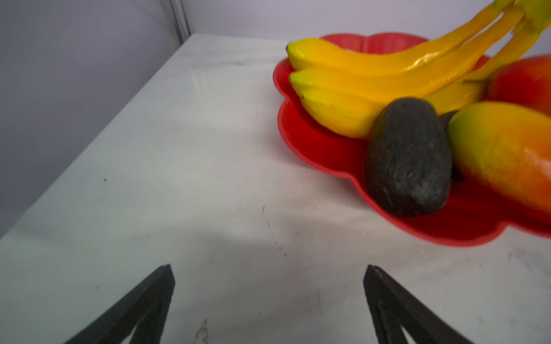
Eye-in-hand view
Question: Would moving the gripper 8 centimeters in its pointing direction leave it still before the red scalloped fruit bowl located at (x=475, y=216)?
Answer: No

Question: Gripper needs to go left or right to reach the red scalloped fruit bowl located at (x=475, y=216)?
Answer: Right, no doubt.

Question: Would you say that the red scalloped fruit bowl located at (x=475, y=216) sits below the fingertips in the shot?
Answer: No.

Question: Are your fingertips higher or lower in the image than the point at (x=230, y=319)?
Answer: In the image, the fingertips appear higher than the point at (x=230, y=319).

